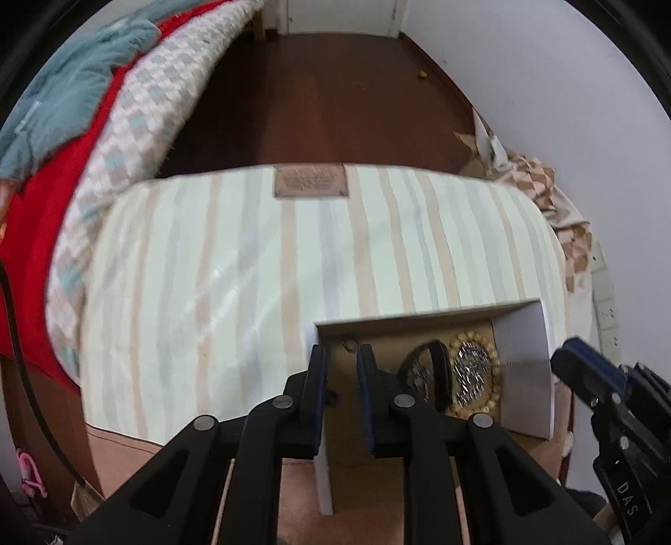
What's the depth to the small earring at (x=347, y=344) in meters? about 0.202 meters
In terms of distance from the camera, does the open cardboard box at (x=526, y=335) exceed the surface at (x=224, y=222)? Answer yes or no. no
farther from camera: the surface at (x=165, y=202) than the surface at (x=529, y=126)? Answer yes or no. no
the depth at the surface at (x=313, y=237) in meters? about 0.228 meters
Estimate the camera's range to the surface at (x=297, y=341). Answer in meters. about 0.201 meters
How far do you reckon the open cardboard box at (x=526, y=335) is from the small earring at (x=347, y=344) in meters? about 0.153 meters
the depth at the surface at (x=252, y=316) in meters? about 0.203 meters
